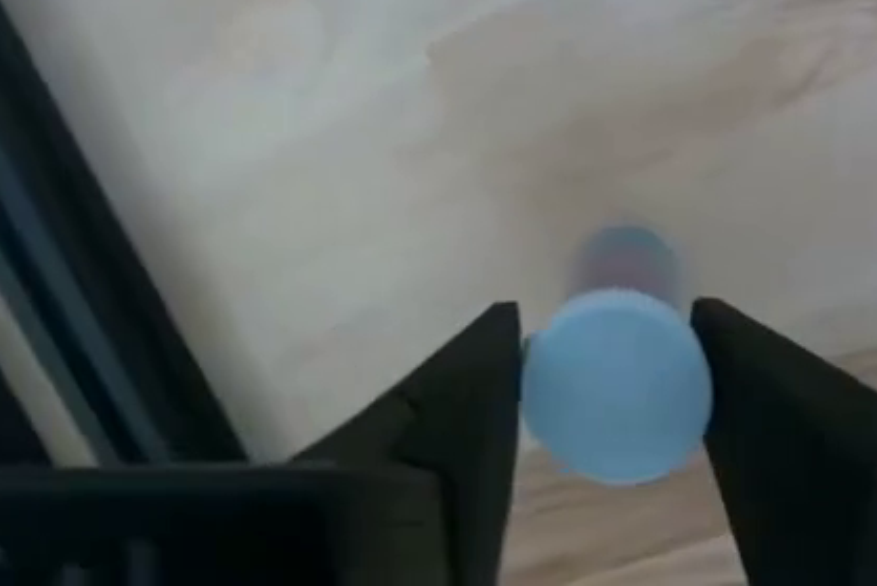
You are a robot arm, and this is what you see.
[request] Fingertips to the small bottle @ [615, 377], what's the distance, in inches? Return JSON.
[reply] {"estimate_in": 0.7}
